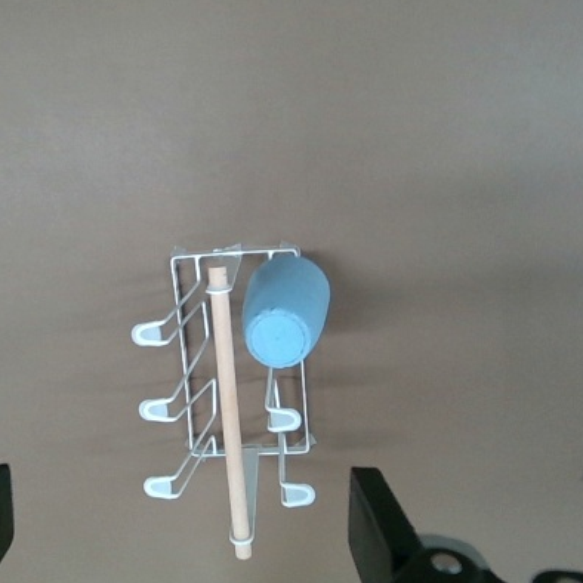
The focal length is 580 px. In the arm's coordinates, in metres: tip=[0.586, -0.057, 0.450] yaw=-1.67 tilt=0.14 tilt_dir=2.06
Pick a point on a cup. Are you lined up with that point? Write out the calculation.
Cup: at (286, 312)
Going straight down, the gripper lands at: (248, 292)
Error right in the image: about 0.032 m
Error up in the image: about -0.008 m
Image right, in the arm's axes = (cos(yaw), sin(yaw)) = (cos(-1.67), sin(-1.67)) = (-0.099, -0.995)
Image up, in the arm's axes = (-sin(yaw), cos(yaw)) = (0.995, -0.099)
Move = error right * image right + error up * image up = 0.032 * (-0.099, -0.995) + (-0.008) * (0.995, -0.099) = (-0.011, -0.031) m
New position = tip + move = (0.586, -0.057) + (-0.011, -0.031) = (0.575, -0.088) m
Distance to move = sqrt((-0.011)^2 + (-0.031)^2) = 0.033 m
Lined up (within 0.02 m)? 0.033 >= 0.02, so no
